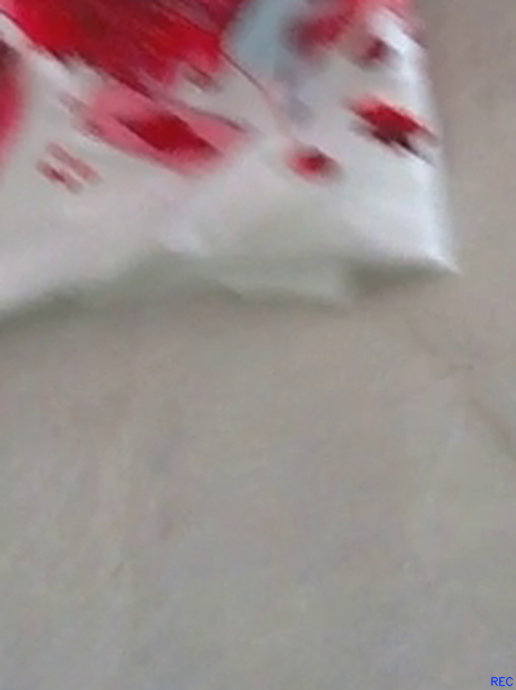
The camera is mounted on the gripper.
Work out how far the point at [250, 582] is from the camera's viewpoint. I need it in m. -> 0.299
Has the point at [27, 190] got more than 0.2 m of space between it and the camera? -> Yes
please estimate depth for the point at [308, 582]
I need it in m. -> 0.293
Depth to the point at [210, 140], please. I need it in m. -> 0.309
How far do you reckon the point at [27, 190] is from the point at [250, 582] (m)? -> 0.135
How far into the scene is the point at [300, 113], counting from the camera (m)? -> 0.300
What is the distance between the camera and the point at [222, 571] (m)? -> 0.302
